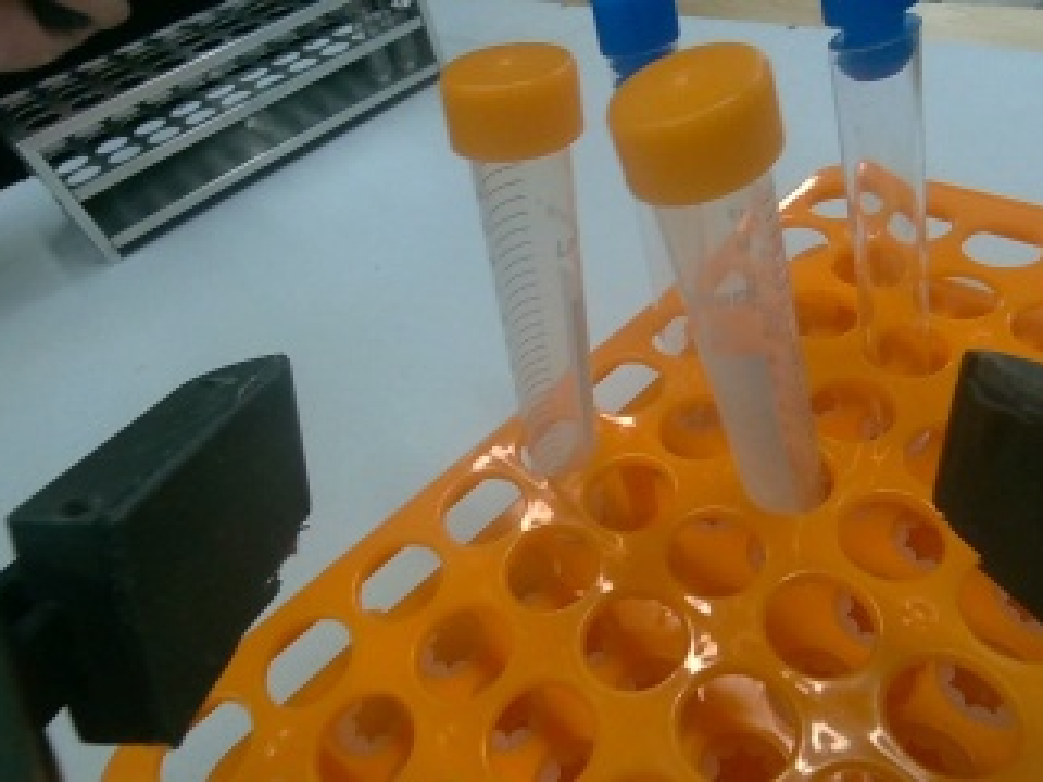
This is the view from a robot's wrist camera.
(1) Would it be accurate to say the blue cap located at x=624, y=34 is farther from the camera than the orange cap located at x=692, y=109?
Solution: Yes
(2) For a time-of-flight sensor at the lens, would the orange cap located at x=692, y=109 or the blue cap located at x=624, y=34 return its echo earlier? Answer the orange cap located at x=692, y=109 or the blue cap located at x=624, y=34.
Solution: The orange cap
